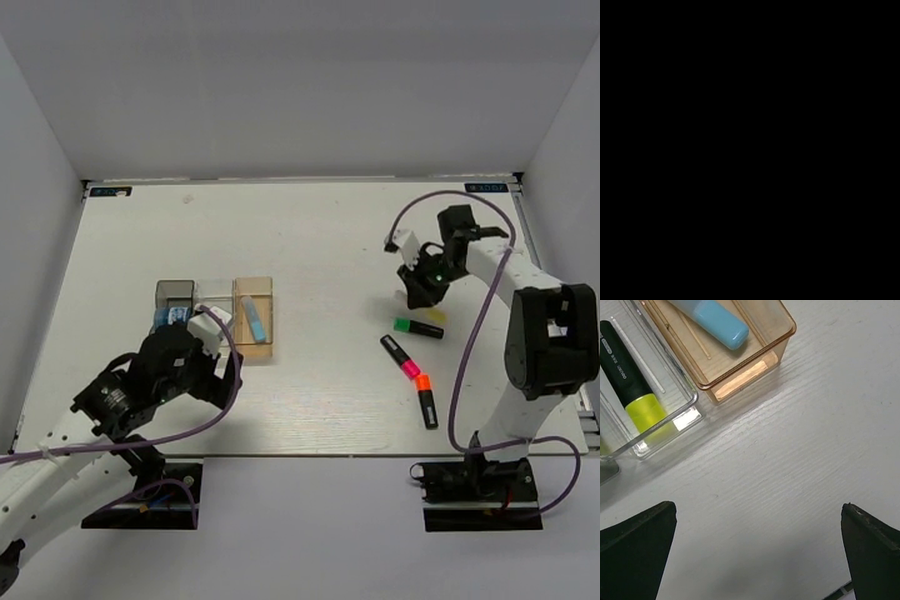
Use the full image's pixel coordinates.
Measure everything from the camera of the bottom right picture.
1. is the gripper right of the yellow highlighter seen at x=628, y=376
Yes.
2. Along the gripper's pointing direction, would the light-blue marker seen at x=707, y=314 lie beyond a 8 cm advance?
Yes.
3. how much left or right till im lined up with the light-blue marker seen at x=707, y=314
4.6 cm left.
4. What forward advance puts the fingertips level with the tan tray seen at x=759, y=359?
Approximately 10.7 cm.
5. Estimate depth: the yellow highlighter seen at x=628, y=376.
Approximately 24.3 cm.
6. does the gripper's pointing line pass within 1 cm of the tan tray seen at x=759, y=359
No.
